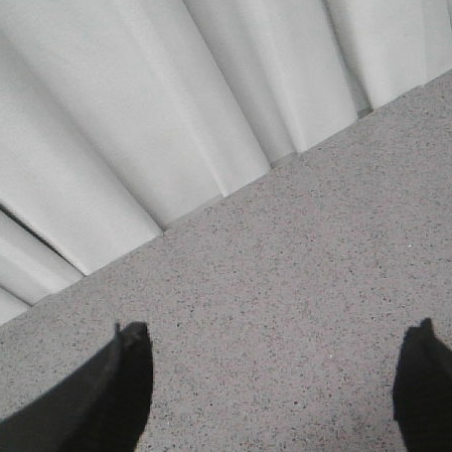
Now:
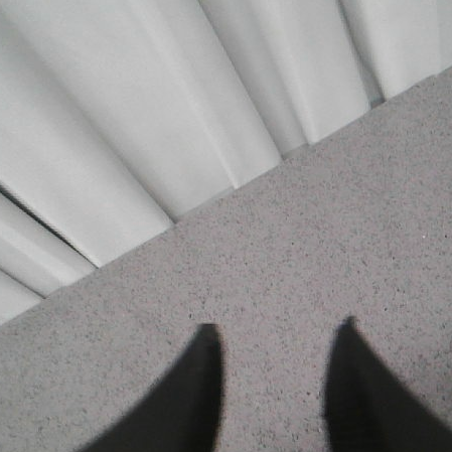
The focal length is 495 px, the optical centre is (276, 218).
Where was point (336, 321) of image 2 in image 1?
[324, 330]
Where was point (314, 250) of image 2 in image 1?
[302, 258]
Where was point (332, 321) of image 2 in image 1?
[320, 330]
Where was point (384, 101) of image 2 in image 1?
[371, 111]
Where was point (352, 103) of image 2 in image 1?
[340, 112]
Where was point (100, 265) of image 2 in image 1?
[87, 273]
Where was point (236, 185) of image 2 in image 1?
[224, 193]
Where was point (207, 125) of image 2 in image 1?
[196, 134]
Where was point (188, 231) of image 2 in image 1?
[177, 239]
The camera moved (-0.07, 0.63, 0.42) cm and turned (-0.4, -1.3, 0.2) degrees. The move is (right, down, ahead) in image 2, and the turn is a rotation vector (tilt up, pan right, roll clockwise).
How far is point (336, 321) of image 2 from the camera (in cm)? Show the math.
In image 1: (324, 330)
Lens distortion: small
Without the rotation = (324, 330) rotated by (0.4, 1.3, -0.2) degrees = (336, 326)
Parallax in y = 326 - 321 = 5 px, too small to triangulate
Depth ~ 47.1 cm
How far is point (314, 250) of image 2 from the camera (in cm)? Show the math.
In image 1: (302, 258)
Lens distortion: small
Without the rotation = (302, 258) rotated by (0.4, 1.3, -0.2) degrees = (313, 254)
Parallax in y = 254 - 250 = 4 px, too small to triangulate
Depth ~ 52.7 cm
